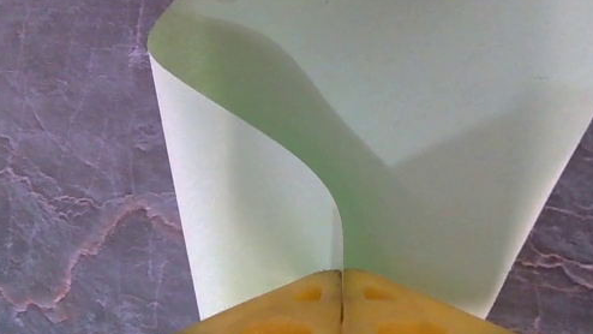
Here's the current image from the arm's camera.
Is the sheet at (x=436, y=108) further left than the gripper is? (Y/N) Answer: N
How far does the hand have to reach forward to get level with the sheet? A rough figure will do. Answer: 2 centimetres
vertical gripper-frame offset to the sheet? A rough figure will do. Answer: up 3 centimetres
